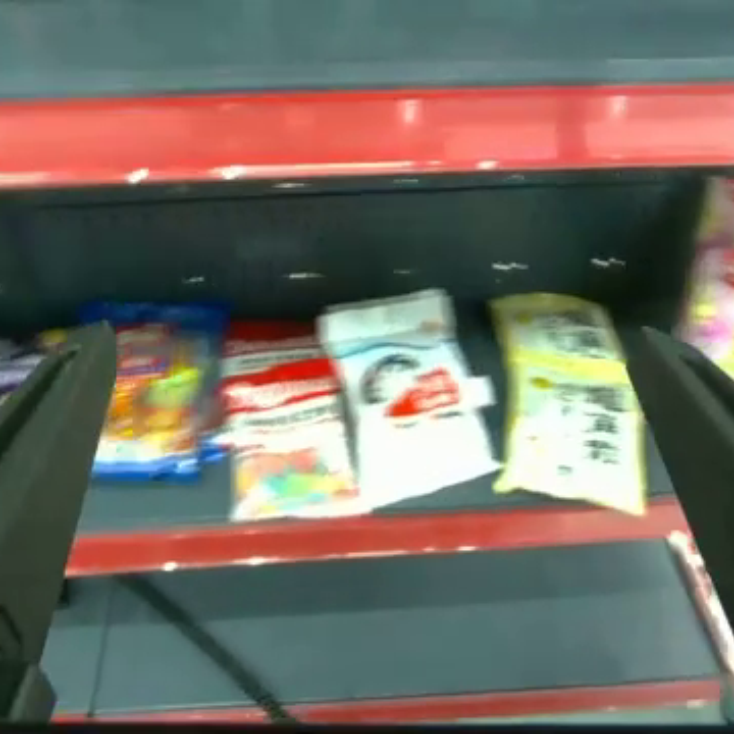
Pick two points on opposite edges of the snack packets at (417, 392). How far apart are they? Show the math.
Real size ≈ 14.2 cm
Endpoints: (348, 408), (475, 379)
Apparent size = √((475 - 348)² + (408 - 379)²) = 130 px
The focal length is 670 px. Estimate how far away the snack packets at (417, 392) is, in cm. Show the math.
Depth = focal length × real size / apparent size = 670 × 14.2 / 130 = 73.2 cm
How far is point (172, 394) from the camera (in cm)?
69.5
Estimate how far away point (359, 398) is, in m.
0.681
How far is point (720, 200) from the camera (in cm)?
70.4
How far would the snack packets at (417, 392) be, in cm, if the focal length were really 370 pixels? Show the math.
Depth = focal length × real size / apparent size = 370 × 14.2 / 130 = 40.4 cm
